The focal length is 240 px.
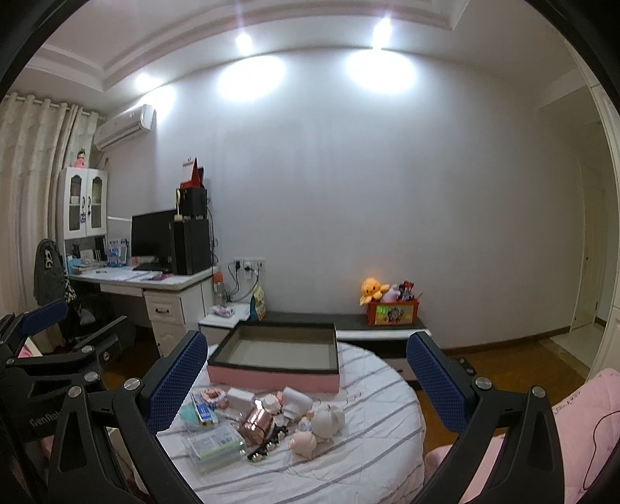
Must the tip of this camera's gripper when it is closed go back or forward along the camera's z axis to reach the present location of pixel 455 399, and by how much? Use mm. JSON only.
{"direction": "back", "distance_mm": 67}

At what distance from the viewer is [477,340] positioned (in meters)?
1.567

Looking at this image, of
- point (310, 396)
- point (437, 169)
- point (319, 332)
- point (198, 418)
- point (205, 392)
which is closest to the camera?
point (198, 418)

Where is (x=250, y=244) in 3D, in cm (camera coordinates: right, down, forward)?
(-38.7, -15.2, 166.0)

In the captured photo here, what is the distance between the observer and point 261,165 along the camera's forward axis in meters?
1.568

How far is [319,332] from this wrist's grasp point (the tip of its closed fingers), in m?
0.538

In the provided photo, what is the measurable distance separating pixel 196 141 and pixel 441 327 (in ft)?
7.966

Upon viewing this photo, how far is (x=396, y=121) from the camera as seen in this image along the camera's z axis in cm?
140.3

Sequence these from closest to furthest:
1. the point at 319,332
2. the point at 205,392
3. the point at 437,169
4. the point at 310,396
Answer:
1. the point at 205,392
2. the point at 310,396
3. the point at 319,332
4. the point at 437,169

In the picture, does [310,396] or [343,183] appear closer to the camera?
[310,396]

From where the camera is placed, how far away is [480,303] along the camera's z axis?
4.983 ft

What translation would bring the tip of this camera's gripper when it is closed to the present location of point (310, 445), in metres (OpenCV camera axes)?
(0.007, 0.222, 0.143)

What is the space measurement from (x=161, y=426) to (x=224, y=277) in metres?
1.744

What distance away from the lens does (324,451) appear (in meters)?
0.279

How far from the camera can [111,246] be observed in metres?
1.818

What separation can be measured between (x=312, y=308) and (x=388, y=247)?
26.88 inches

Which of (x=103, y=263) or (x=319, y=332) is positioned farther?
(x=103, y=263)

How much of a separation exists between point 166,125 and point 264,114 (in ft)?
3.147

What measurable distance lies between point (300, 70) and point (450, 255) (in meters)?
1.815

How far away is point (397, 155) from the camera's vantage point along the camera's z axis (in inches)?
56.94

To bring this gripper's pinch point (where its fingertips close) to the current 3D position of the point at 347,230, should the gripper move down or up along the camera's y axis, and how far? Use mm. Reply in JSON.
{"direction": "up", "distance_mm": 268}

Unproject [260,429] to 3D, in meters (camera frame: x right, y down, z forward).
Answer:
(-0.067, 0.250, 0.298)

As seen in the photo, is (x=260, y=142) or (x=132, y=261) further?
(x=132, y=261)

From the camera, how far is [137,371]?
133.9 cm

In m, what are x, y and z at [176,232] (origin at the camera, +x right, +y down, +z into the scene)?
(-0.818, -0.214, 1.360)

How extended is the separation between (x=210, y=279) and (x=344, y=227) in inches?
38.82

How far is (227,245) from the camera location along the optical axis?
5.520 ft
